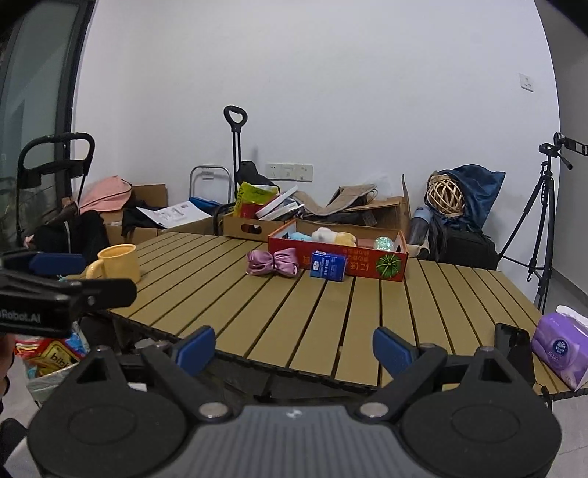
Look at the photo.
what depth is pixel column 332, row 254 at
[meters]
It's about 0.590 m away.
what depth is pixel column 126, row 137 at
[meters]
It's about 1.582 m away.
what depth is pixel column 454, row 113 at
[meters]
It's about 1.010 m away.
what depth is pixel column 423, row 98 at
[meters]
It's about 1.035 m away.
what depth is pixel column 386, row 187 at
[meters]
It's about 1.247 m away.
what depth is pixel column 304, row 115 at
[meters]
It's about 1.246 m away.
